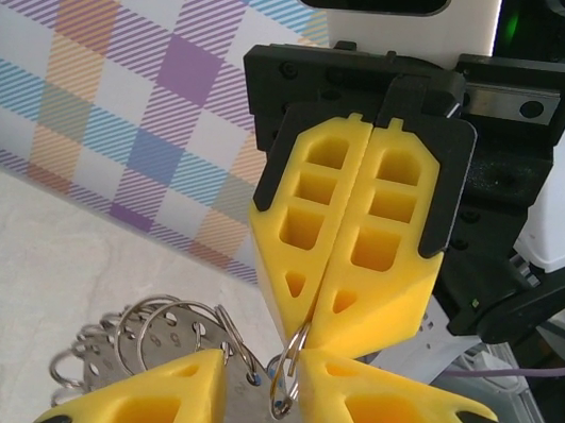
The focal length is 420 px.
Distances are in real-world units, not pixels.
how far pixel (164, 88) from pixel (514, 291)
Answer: 0.573 m
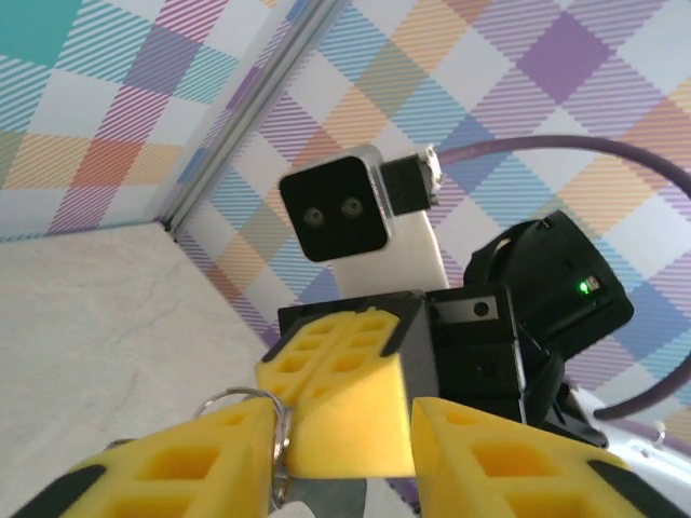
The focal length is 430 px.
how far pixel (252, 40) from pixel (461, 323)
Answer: 0.624 m
